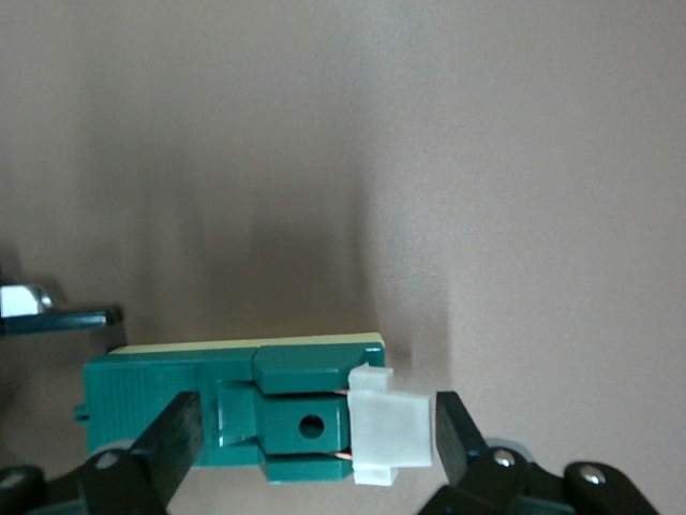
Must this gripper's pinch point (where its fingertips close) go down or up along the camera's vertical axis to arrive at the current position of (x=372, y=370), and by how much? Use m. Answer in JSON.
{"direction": "up", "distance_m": 0.021}

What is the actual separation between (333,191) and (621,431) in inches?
7.01

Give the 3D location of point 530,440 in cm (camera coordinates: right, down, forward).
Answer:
(8.7, 8.6, 19.5)

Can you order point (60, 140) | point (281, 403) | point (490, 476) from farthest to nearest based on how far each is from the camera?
point (60, 140), point (281, 403), point (490, 476)

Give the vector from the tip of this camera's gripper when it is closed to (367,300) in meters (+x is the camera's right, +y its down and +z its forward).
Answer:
(0.021, -0.041, 0.028)

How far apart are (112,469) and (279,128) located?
0.472ft

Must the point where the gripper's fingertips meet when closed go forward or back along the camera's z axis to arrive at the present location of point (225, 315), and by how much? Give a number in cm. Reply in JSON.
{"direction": "forward", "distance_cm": 2.6}

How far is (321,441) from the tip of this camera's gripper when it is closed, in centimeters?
1.9

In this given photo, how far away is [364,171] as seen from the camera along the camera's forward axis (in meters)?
0.190

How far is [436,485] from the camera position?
19.5cm

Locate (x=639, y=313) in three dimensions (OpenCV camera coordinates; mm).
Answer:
(139, 26, 195)

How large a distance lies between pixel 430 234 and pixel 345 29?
10.1 centimetres

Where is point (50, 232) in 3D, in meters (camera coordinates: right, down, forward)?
(-0.134, -0.012, 0.187)

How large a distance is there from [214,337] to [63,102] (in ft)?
0.414

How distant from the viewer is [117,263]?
0.616ft

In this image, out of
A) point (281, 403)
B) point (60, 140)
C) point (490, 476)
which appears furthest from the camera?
point (60, 140)

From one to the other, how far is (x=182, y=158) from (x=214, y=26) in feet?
0.202

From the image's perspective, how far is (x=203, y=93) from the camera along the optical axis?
0.613 feet

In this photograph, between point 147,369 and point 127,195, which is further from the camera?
point 127,195

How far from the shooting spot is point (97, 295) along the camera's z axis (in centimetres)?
18.8

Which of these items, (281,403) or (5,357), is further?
(5,357)

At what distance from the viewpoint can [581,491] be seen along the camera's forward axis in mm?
92

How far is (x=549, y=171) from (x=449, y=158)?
0.047m

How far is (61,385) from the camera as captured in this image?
0.188 metres

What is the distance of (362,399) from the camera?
0.139 metres

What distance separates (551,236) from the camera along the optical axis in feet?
0.632

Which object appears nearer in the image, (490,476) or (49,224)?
(490,476)
